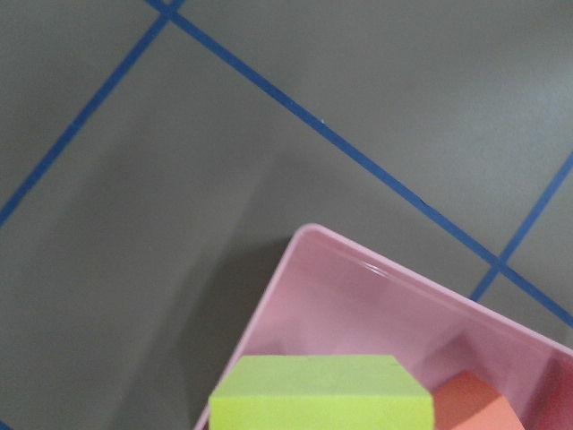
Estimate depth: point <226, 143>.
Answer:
15.4in.
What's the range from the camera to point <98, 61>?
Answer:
15.1in.
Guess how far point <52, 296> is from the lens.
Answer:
15.0in.
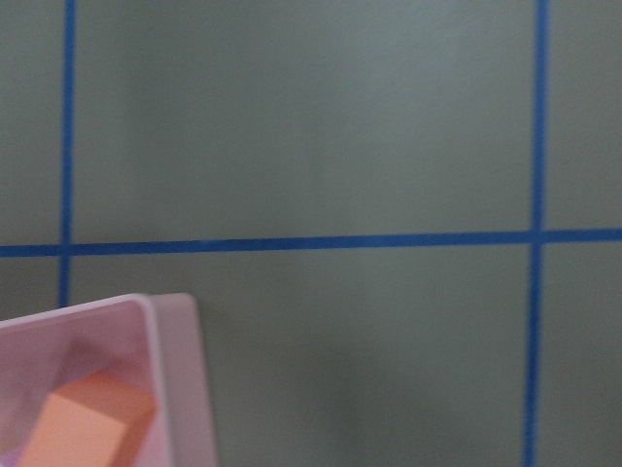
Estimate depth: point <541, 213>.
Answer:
14.6in.
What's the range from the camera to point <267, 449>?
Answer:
14.7in.
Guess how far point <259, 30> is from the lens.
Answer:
15.2in.
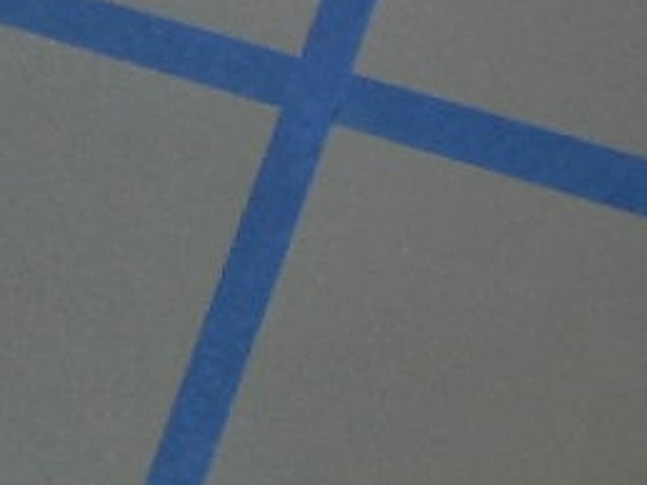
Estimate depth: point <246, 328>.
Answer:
8.2in.
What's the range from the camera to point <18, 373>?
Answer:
8.5in.
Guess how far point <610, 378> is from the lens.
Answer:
7.5in.
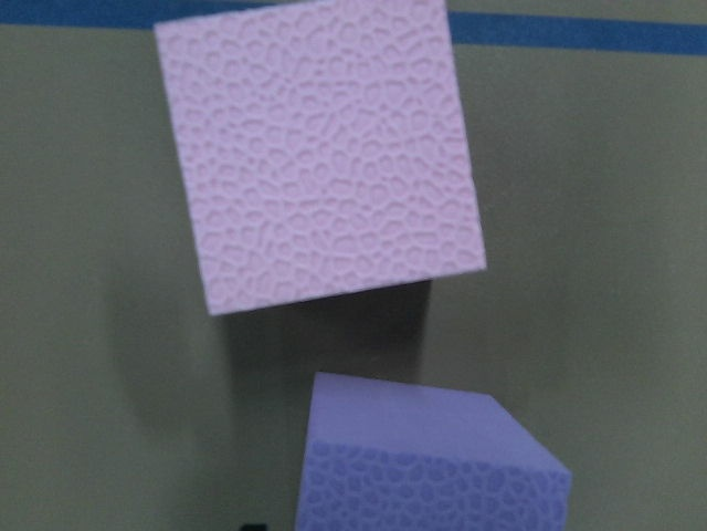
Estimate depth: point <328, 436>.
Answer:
4.5in.
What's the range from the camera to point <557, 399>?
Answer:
7.0in.
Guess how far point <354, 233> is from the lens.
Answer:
4.2in.
